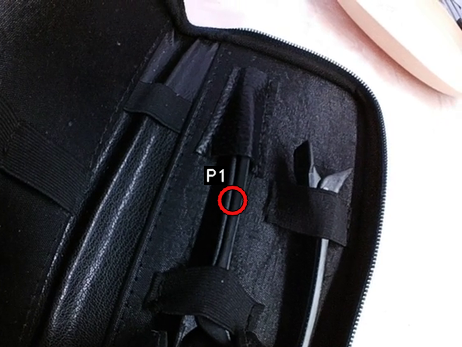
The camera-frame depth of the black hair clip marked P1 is 11 centimetres.
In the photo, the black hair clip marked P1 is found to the right of the gripper.
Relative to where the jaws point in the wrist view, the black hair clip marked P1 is 4 centimetres up.
